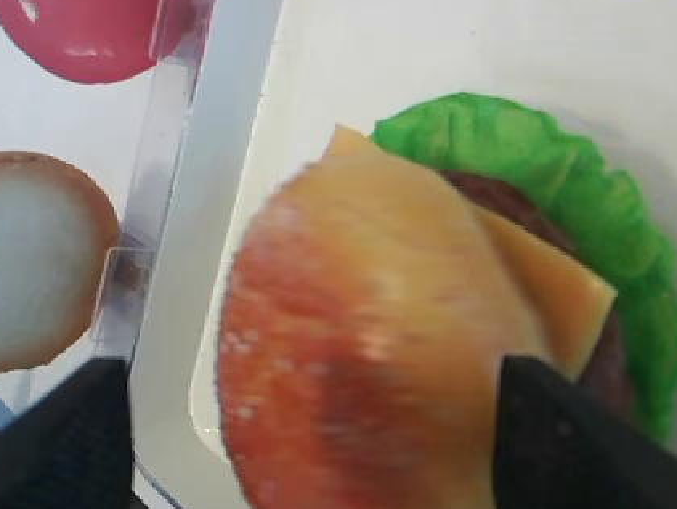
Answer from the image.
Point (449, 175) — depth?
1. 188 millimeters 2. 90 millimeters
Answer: 1
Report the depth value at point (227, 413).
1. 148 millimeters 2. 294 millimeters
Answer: 1
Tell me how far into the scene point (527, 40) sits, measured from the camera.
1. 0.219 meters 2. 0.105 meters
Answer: 1
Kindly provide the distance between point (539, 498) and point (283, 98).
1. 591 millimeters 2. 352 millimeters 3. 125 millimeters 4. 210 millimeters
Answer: 4
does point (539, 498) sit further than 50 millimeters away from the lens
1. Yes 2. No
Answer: 1
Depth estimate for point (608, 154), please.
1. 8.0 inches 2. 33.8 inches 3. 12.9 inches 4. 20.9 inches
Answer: 1
